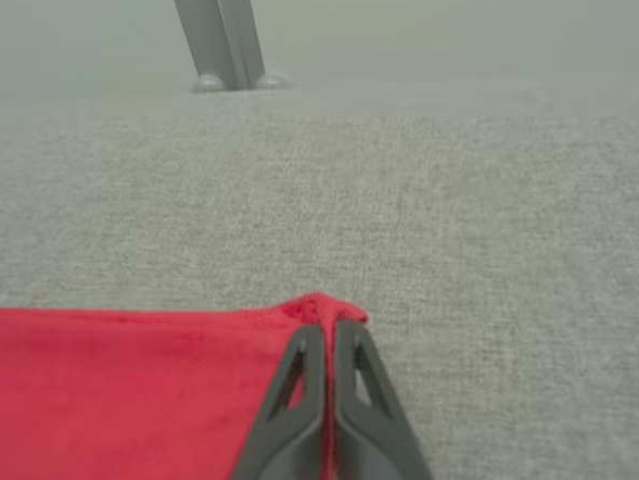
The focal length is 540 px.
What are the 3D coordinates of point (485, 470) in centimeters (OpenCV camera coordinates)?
(3.3, 4.5, 10.1)

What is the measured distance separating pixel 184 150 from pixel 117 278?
74 mm

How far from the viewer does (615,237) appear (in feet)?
0.48

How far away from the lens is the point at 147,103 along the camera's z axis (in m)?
0.25

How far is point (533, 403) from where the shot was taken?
0.11 metres

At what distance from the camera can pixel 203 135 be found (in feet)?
0.72

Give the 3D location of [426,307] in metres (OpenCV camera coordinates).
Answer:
(0.027, 0.017, 0.134)

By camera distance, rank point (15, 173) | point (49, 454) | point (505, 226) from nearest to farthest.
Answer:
point (49, 454)
point (505, 226)
point (15, 173)

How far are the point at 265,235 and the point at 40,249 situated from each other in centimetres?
7.3

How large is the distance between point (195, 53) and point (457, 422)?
52.8 cm

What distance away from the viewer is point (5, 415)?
4.57 inches

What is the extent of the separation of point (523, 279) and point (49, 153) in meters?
0.19

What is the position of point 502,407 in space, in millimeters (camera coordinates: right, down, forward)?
(39, 36, 111)

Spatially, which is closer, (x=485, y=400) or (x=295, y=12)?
(x=485, y=400)

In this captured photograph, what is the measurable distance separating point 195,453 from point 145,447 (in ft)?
0.04

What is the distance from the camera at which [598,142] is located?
0.18 metres

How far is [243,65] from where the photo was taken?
21.93 inches

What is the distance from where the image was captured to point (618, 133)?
0.613 feet

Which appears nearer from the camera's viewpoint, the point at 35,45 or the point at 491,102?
the point at 491,102

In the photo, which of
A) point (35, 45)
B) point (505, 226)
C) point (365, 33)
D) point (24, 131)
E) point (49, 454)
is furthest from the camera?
point (35, 45)

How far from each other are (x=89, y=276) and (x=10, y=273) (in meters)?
0.03

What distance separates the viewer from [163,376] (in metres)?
0.12

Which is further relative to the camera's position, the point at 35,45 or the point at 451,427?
the point at 35,45
